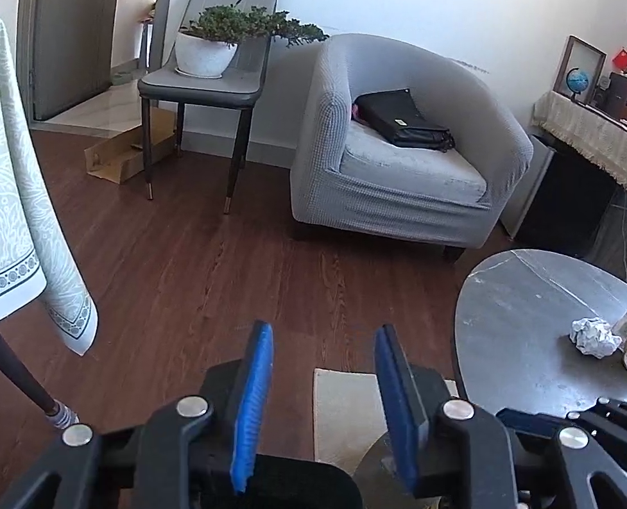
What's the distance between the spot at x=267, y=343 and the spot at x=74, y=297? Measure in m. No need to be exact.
Approximately 0.43m.
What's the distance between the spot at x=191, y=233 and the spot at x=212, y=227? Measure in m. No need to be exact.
Approximately 0.08m.
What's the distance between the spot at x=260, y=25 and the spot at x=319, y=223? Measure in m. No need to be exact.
Approximately 0.72m.
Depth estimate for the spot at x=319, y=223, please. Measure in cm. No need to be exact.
It's 122cm away.
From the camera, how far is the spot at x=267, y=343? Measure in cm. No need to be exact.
Depth: 11cm.
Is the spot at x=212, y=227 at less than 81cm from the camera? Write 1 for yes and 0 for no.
0
